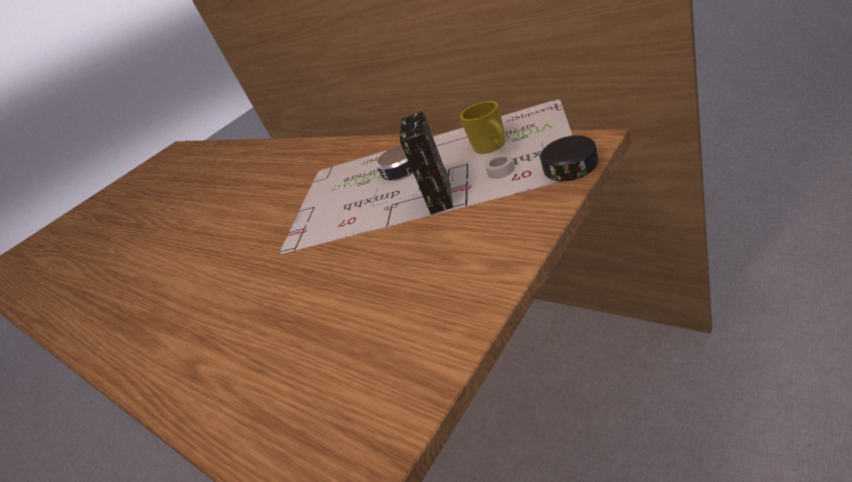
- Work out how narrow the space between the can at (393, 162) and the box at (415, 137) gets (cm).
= 8.0
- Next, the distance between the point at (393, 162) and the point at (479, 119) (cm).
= 18.3
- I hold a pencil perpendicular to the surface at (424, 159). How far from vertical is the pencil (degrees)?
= 90
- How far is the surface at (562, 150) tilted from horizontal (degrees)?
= 0
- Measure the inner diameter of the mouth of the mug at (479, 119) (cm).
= 6.2
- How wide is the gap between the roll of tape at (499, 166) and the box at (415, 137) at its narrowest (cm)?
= 6.7
